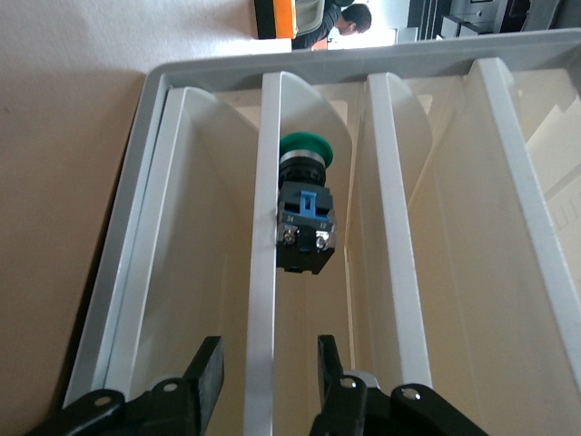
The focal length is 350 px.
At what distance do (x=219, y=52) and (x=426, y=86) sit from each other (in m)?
0.26

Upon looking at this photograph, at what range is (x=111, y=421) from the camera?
0.336 ft

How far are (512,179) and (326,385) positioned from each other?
0.14m

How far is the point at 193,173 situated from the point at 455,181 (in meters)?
0.18

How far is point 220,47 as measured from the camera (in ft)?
1.34

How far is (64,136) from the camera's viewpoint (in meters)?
0.16

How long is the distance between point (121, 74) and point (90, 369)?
0.16 meters

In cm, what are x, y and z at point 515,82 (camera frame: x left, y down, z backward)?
(-14.9, -9.4, -23.5)

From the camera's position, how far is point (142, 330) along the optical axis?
170mm

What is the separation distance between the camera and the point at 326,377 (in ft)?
0.41

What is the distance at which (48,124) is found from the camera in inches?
5.87

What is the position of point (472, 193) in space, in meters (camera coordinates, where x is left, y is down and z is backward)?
(-0.114, -0.018, -0.224)

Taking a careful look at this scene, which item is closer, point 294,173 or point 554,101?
point 294,173

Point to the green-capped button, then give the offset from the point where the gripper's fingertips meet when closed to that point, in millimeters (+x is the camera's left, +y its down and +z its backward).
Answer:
(307, 204), offset (-17, -71, -12)

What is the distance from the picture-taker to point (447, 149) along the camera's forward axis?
0.27 metres

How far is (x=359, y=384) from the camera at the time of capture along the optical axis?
115 millimetres

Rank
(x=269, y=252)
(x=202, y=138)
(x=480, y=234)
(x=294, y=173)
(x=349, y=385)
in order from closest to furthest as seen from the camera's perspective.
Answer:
1. (x=349, y=385)
2. (x=269, y=252)
3. (x=294, y=173)
4. (x=480, y=234)
5. (x=202, y=138)

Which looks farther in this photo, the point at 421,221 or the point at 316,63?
the point at 421,221
